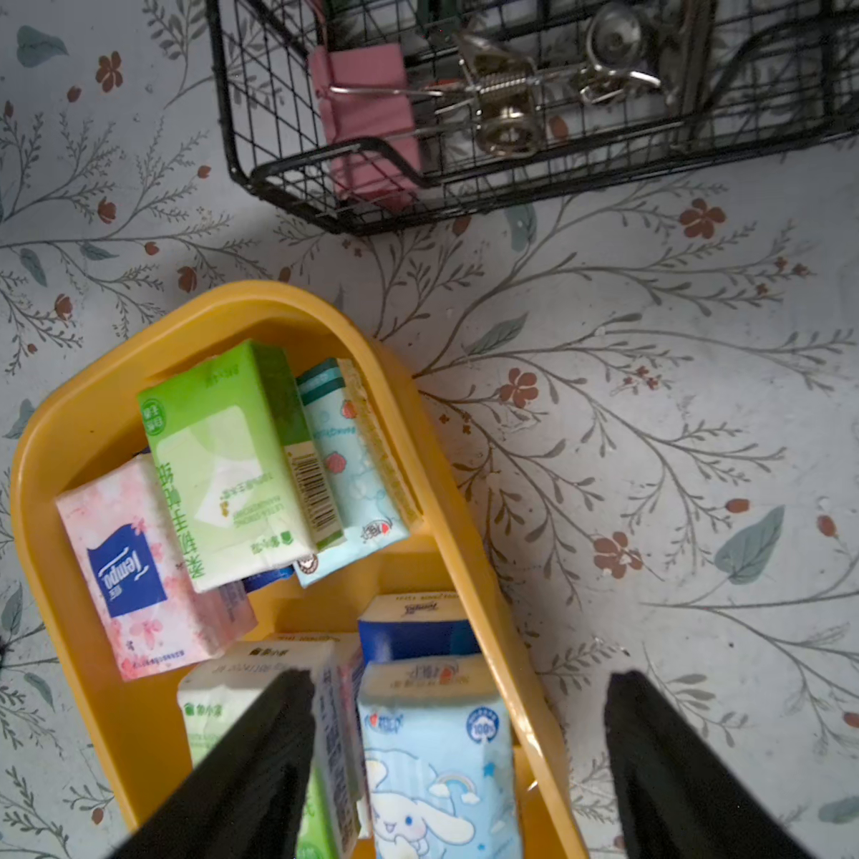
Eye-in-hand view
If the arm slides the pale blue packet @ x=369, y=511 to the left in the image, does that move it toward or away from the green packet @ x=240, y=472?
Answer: Toward.
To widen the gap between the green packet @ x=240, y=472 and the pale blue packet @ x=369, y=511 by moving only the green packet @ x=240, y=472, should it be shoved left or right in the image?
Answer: Left.
